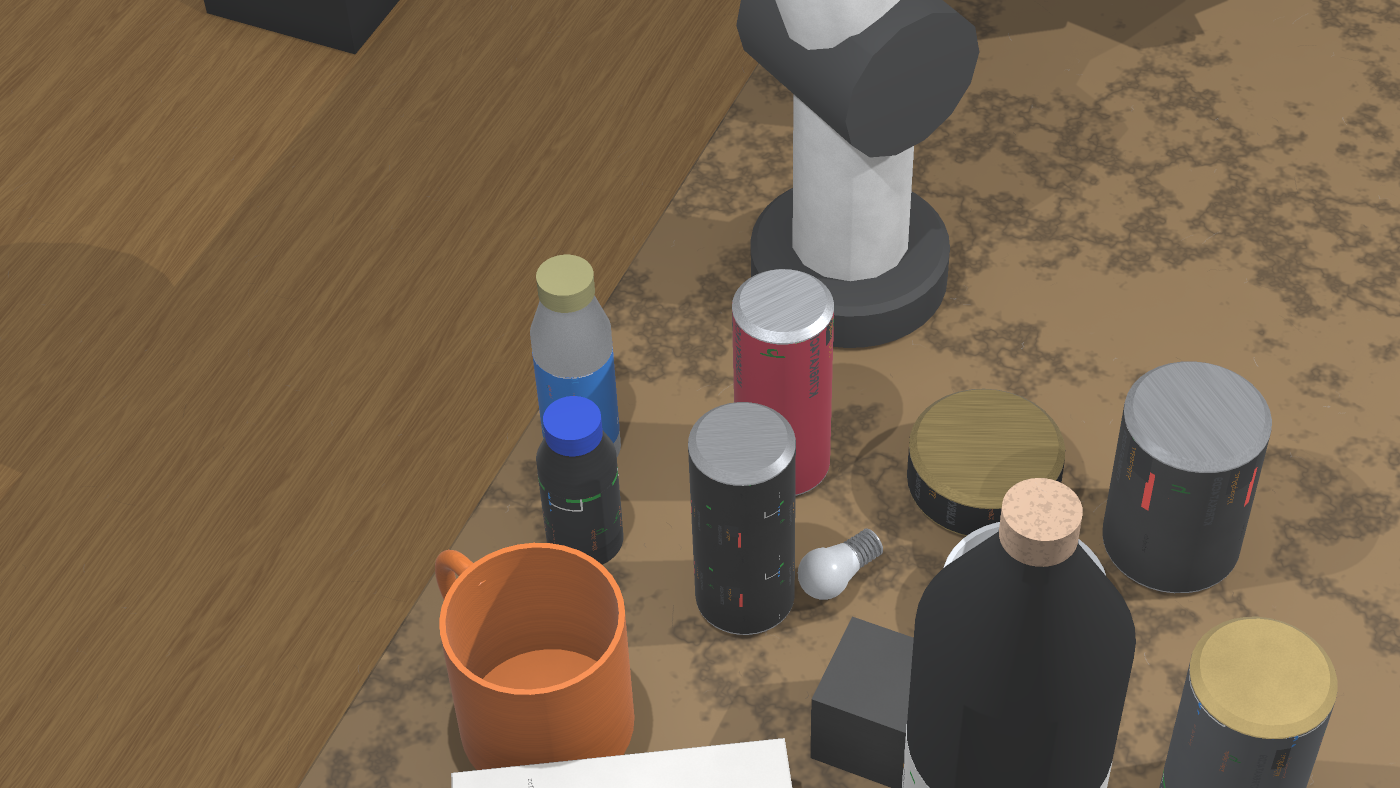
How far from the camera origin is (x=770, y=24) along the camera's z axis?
1.189 meters

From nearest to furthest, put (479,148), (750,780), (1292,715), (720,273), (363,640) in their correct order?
1. (1292,715)
2. (750,780)
3. (720,273)
4. (363,640)
5. (479,148)

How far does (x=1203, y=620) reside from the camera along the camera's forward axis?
1174 mm

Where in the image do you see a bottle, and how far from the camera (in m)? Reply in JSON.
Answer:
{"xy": [573, 341], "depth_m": 1.172}

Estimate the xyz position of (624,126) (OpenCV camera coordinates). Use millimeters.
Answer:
(-80, -284, 2364)

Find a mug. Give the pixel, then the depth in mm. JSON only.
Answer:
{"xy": [535, 644], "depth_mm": 1164}

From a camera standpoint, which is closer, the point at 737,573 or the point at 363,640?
the point at 737,573

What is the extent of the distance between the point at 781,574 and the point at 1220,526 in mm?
227

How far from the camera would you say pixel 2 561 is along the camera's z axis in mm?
2003

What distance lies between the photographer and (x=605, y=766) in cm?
108.2

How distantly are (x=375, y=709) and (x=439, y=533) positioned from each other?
0.862 metres

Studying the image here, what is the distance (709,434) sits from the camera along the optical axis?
1.092 metres

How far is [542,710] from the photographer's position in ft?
3.464

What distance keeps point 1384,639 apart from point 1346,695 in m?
0.043

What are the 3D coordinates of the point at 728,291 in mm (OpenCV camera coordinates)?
(17, -62, 1342)

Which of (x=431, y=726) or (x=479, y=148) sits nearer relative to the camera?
(x=431, y=726)

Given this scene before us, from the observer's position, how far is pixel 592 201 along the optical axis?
2290mm

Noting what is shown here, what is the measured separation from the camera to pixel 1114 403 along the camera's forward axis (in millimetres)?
1275

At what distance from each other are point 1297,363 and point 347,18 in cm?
139.2
